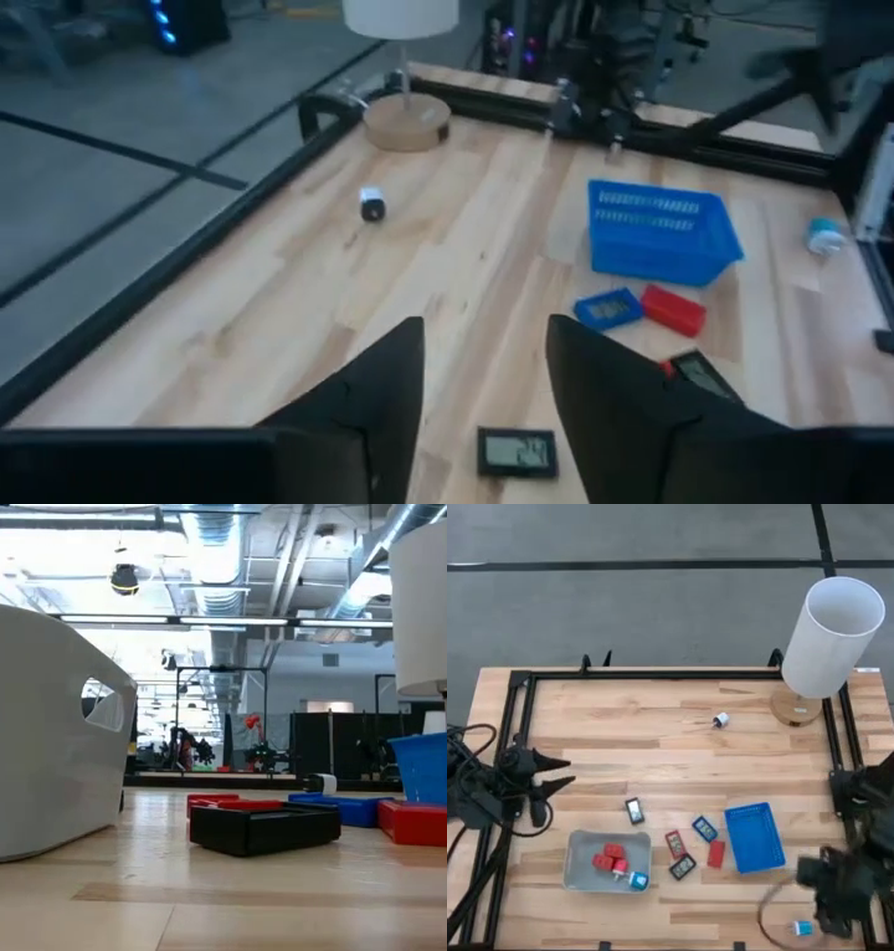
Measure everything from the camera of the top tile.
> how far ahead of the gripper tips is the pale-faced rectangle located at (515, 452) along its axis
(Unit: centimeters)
18.8 cm
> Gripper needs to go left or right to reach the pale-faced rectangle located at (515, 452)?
right
